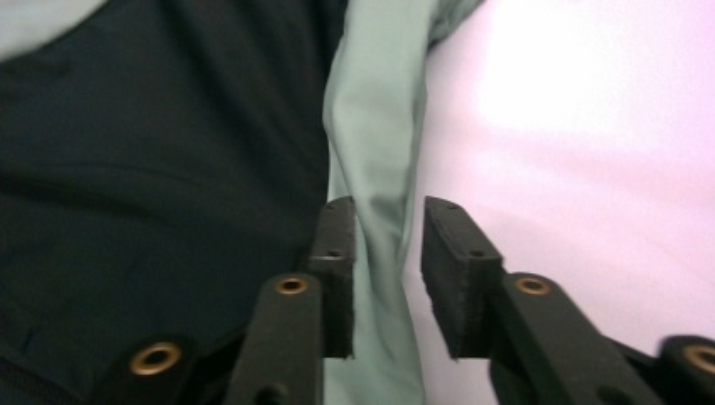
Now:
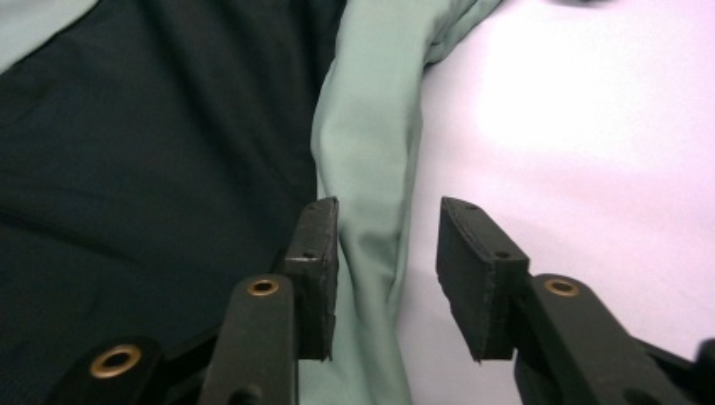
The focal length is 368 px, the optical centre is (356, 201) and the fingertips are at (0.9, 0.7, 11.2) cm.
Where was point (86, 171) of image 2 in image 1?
[113, 147]
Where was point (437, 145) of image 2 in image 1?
[440, 121]
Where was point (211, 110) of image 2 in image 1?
[226, 89]
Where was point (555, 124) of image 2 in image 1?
[553, 100]
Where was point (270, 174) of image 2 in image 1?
[283, 150]
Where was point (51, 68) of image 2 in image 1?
[74, 49]
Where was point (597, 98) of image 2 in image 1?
[595, 75]
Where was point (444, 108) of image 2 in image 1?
[447, 85]
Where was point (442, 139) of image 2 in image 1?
[445, 114]
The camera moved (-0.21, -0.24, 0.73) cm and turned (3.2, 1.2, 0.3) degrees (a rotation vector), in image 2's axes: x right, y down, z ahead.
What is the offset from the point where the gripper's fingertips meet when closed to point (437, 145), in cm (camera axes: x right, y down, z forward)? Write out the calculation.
Same point in image 1: (440, 121)
Lens distortion: small
Without the rotation = (440, 121) rotated by (-3.2, -1.2, -0.3) degrees = (431, 142)
Disparity in x = 431 - 437 = -6 px, too small to triangulate
Estimated depth ≈ 17.8 cm
Right of the camera = (x - centre x) * depth / focal length = (437 - 356) * 17.8 / 368 = 3.9 cm
Down from the camera = (y - centre y) * depth / focal length = (145 - 201) * 17.8 / 368 = -2.7 cm
From the fingertips = (right, down, depth) - fingertips = (3.9, -2.7, 17.8) - (0.9, 0.7, 11.2) = (3.0, -3.4, 6.6) cm
Between the fingers? no
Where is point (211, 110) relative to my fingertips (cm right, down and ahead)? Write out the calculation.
Same point in image 1: (226, 89)
Lens distortion: small
Without the rotation = (226, 89) rotated by (-3.2, -1.2, -0.3) degrees = (219, 111)
Disparity in x = 219 - 211 = 8 px, too small to triangulate
Estimated depth ≈ 18.6 cm
Right of the camera = (x - centre x) * depth / focal length = (211 - 356) * 18.6 / 368 = -7.3 cm
Down from the camera = (y - centre y) * depth / focal length = (110 - 201) * 18.6 / 368 = -4.6 cm
From the fingertips = (right, down, depth) - fingertips = (-7.3, -4.6, 18.6) - (0.9, 0.7, 11.2) = (-8.2, -5.3, 7.4) cm
Between the fingers? no
